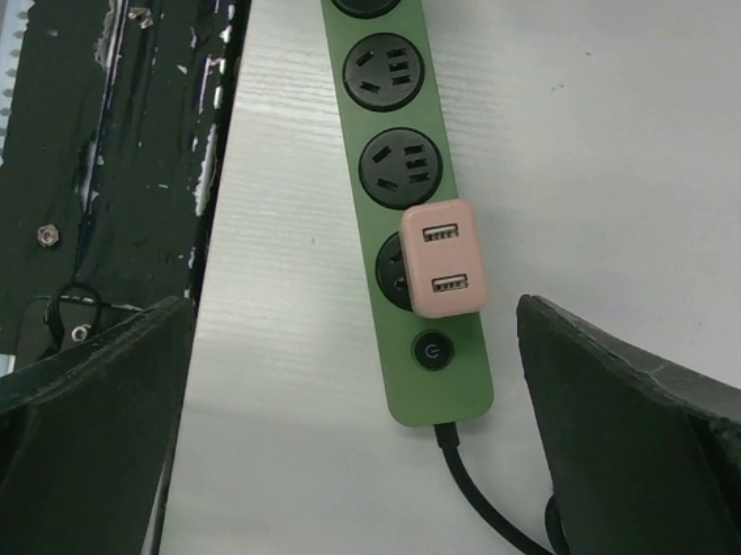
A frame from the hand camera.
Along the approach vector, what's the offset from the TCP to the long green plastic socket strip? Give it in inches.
0.7 inches
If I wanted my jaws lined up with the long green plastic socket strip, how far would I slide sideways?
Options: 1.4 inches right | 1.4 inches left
1.4 inches right
